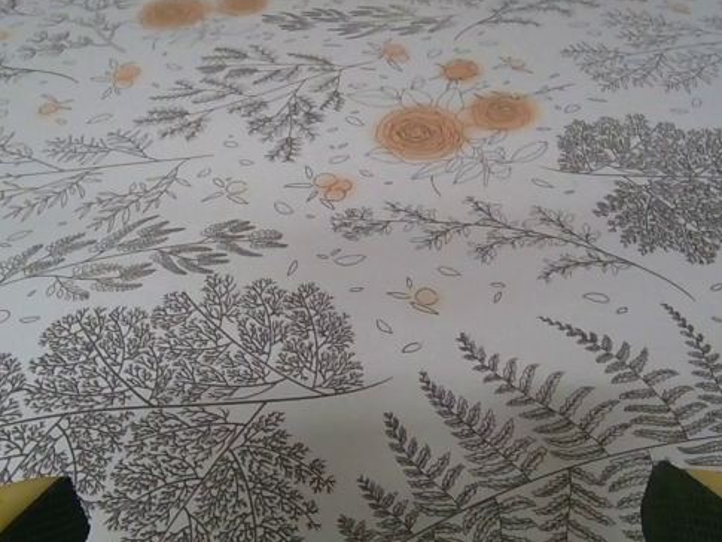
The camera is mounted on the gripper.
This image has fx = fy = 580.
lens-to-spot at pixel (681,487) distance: 8.5 cm
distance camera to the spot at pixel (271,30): 32.4 cm
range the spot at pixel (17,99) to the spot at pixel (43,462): 20.0 cm
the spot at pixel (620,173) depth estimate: 24.5 cm
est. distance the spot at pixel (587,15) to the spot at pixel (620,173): 13.7 cm
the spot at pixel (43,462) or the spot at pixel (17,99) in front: the spot at pixel (43,462)
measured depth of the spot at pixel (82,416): 17.7 cm
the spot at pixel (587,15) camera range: 33.1 cm
